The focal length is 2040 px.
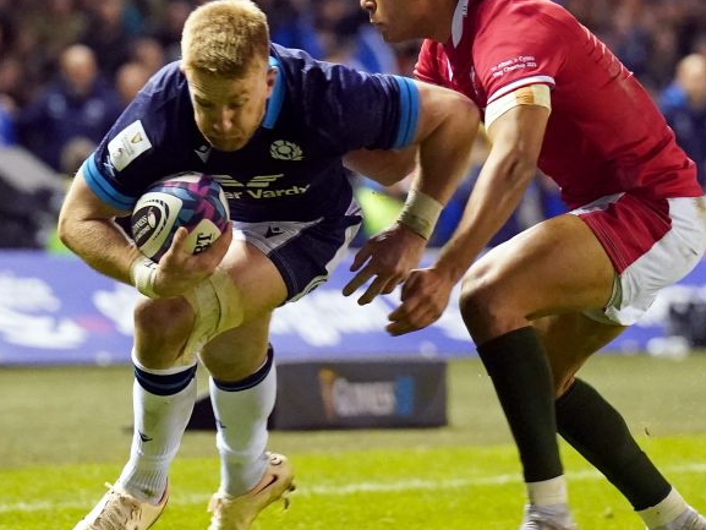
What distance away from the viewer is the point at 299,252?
6.10 m

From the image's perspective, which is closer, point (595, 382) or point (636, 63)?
point (595, 382)

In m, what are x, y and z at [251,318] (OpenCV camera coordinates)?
(-0.30, 0.16, 5.98)

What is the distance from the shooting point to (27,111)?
17291mm

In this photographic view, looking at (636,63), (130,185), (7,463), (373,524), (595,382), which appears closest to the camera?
(130,185)

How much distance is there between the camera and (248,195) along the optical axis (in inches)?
235

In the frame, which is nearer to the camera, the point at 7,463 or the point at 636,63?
the point at 7,463

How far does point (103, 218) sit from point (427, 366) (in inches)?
190

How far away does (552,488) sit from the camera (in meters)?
5.43

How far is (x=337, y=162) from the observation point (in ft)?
19.6

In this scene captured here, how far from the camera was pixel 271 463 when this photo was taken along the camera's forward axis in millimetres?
6327

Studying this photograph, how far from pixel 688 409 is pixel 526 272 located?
20.3 feet

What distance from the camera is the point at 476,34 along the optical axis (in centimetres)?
574

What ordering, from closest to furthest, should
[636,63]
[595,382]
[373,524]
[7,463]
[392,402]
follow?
[373,524] < [7,463] < [392,402] < [595,382] < [636,63]

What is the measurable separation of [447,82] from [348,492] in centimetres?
233

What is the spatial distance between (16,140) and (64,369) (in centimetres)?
383

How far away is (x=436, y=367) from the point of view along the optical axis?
10415mm

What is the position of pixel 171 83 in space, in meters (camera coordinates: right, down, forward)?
(-0.50, -0.50, 5.63)

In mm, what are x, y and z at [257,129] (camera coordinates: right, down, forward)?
(-264, -376, 5645)

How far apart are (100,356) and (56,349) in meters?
0.33

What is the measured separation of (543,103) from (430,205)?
1.74 ft

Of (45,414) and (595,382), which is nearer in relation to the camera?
(45,414)

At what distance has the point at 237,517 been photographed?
6075 millimetres
